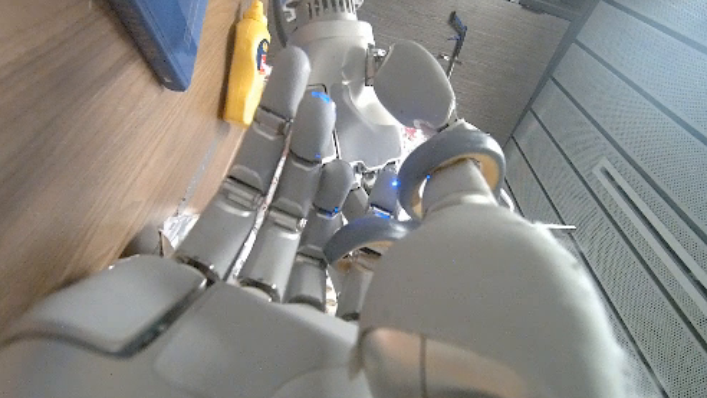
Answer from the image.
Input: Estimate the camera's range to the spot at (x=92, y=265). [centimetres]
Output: Approximately 24.4 cm
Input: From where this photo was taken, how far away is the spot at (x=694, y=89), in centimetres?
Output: Approximately 134.9 cm
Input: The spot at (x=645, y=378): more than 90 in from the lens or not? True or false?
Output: False
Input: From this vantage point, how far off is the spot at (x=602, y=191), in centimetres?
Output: Approximately 158.8 cm
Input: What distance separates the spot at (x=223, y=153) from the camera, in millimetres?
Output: Approximately 593 mm
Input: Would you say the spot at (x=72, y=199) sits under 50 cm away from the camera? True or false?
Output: True
